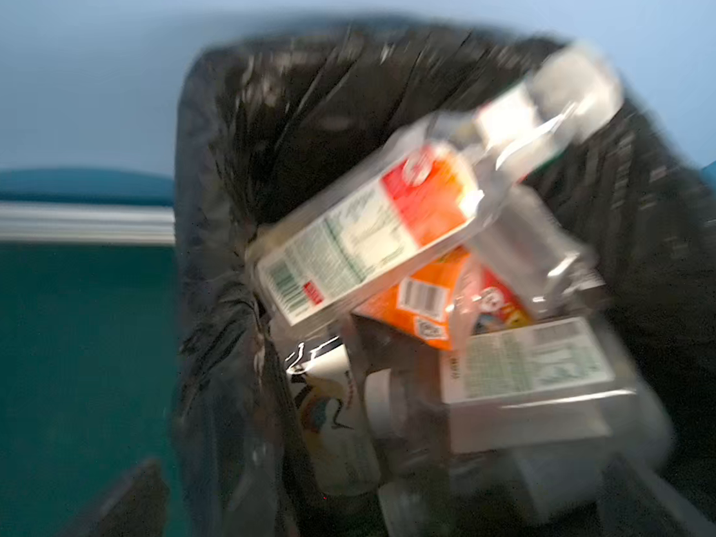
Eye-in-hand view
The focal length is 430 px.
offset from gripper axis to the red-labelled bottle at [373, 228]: left by 1 mm; down by 35 mm
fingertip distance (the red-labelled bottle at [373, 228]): 178 mm
